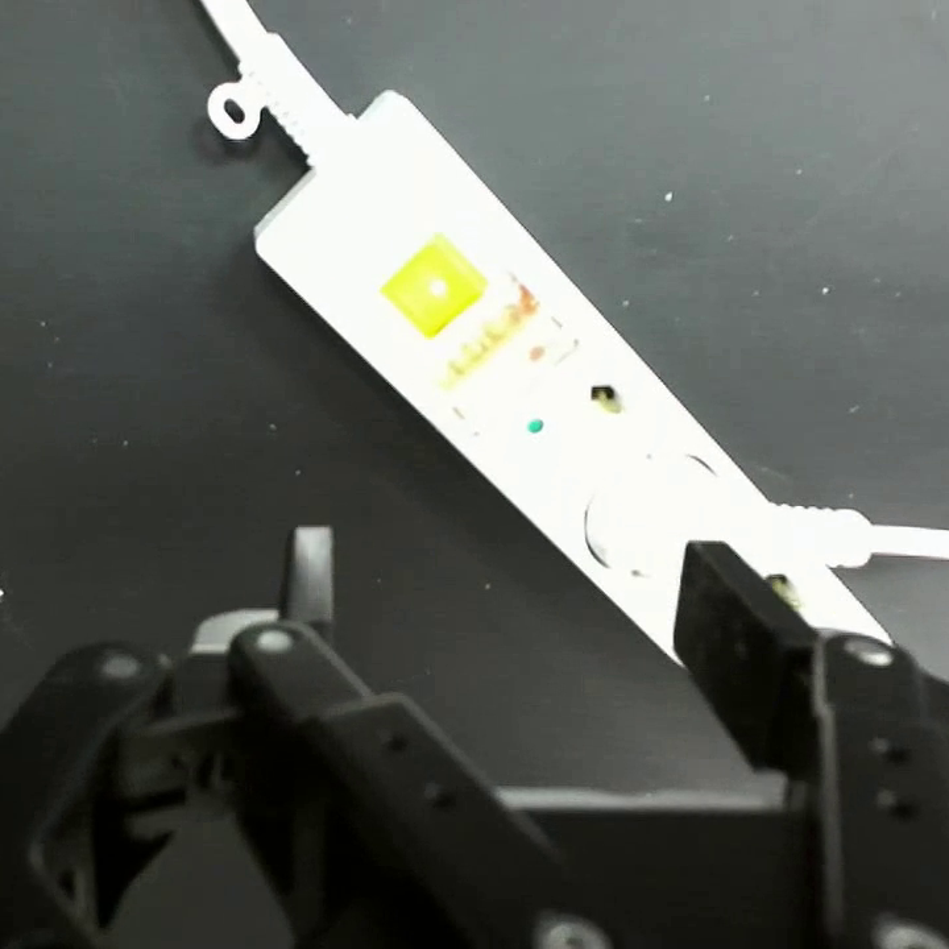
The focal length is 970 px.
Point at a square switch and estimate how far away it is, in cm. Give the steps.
Pixel: (436, 285)
Edge pixels: (406, 317), (465, 257)
Apparent size = √((465 − 406)² + (317 − 257)²) = 84 px
True size ≈ 2.3 cm
Depth = focal length × true size / apparent size = 970 × 2.3 / 84 = 26.6 cm
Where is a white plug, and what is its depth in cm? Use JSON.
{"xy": [819, 533], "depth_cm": 26.5}
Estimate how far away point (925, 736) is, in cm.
9.8
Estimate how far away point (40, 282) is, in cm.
26.9
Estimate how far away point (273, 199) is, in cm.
26.4
